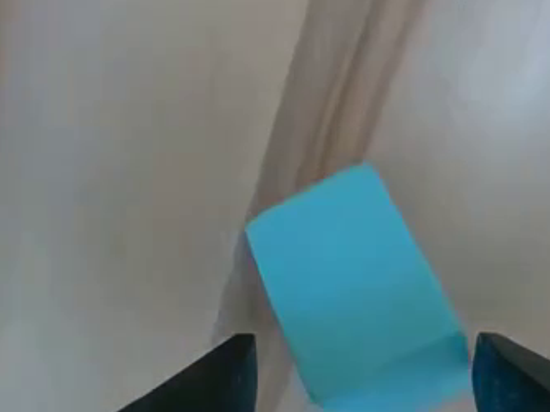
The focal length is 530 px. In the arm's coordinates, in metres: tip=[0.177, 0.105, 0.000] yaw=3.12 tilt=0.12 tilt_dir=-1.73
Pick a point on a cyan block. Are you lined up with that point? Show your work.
Cyan block: at (357, 317)
Spot straight below the gripper: (368, 357)
Offset right in the picture ≈ -0.003 m
Offset up in the picture ≈ 0.012 m
Picture right, in the arm's axes = (cos(yaw), sin(yaw)) = (cos(3.12), sin(3.12)) = (-1.000, 0.022)
Picture up, in the arm's axes = (-sin(yaw), cos(yaw)) = (-0.022, -1.000)
Move = offset right × picture right + offset up × picture up = -0.003 × (-1.000, 0.022) + 0.012 × (-0.022, -1.000) = (0.003, -0.012) m
Goal = tip + move = (0.177, 0.105) + (0.003, -0.012) = (0.180, 0.093) m
Distance to move = √(0.003² + (-0.012)²) = 0.012 m
Lined up (within 0.02 m)? 0.012 < 0.02, so yes
